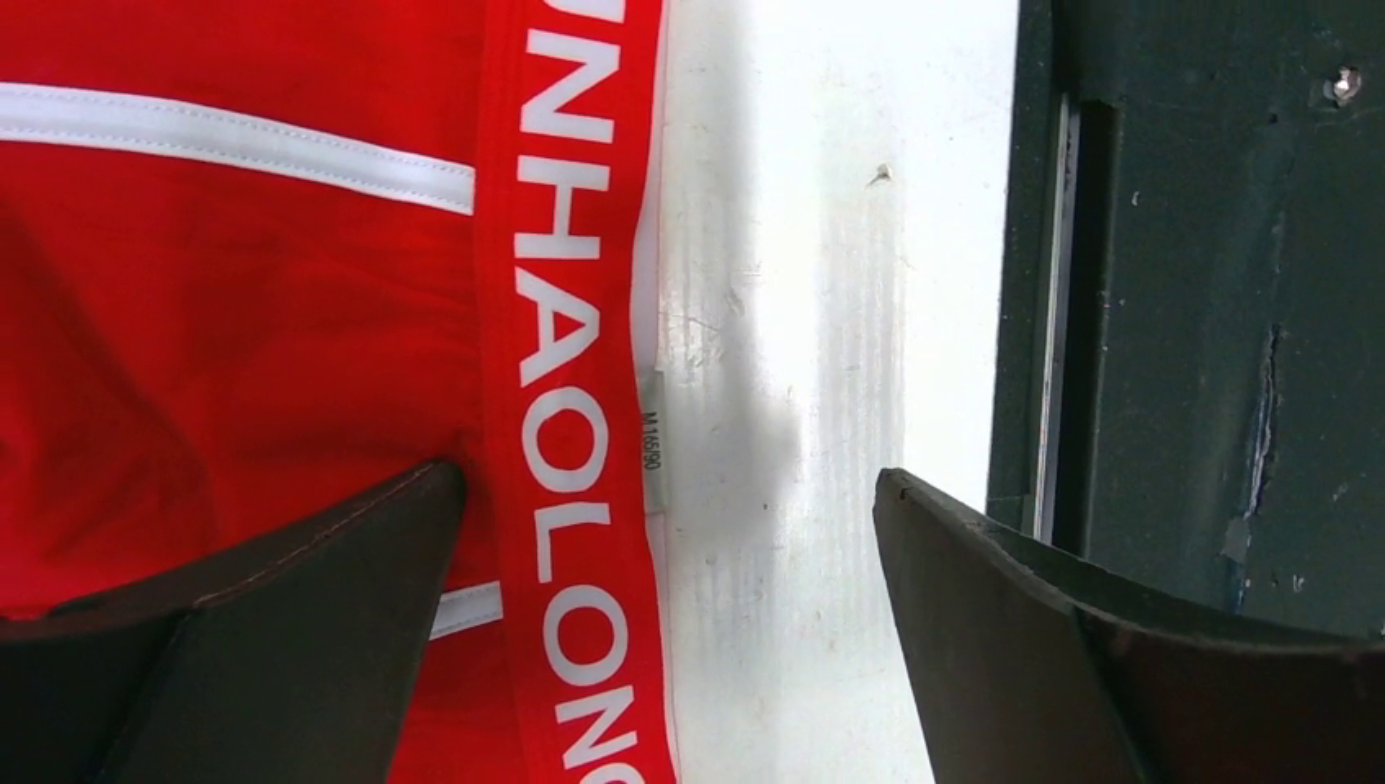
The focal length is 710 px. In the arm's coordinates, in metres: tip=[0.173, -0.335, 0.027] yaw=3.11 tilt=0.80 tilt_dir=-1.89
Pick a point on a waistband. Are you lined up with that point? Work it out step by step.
Waistband: at (564, 409)
Going straight down, the gripper lands at: (651, 468)
Error right in the image ~ -0.020 m
Error up in the image ~ 0.014 m
Image right, in the arm's axes = (cos(yaw), sin(yaw)) = (cos(3.11), sin(3.11)) = (-1.000, 0.032)
Image up, in the arm's axes = (-sin(yaw), cos(yaw)) = (-0.032, -1.000)
Move = error right * image right + error up * image up = -0.020 * (-1.000, 0.032) + 0.014 * (-0.032, -1.000) = (0.020, -0.015) m
Target = tip + move = (0.173, -0.335) + (0.020, -0.015) = (0.193, -0.350) m
Length of the move = sqrt(0.020**2 + (-0.015)**2) = 0.025 m
Lined up (within 0.02 m)? 0.025 >= 0.02, so no
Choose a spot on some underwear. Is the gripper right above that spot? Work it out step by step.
Underwear: at (245, 294)
Going straight down, the gripper lands at: (651, 468)
Error right in the image ~ -0.080 m
Error up in the image ~ 0.038 m
Image right, in the arm's axes = (cos(yaw), sin(yaw)) = (cos(3.11), sin(3.11)) = (-1.000, 0.032)
Image up, in the arm's axes = (-sin(yaw), cos(yaw)) = (-0.032, -1.000)
Move = error right * image right + error up * image up = -0.080 * (-1.000, 0.032) + 0.038 * (-0.032, -1.000) = (0.079, -0.041) m
Target = tip + move = (0.173, -0.335) + (0.079, -0.041) = (0.252, -0.376) m
Length of the move = sqrt(0.079**2 + (-0.041)**2) = 0.089 m
Lined up (within 0.02 m)? 0.089 >= 0.02, so no
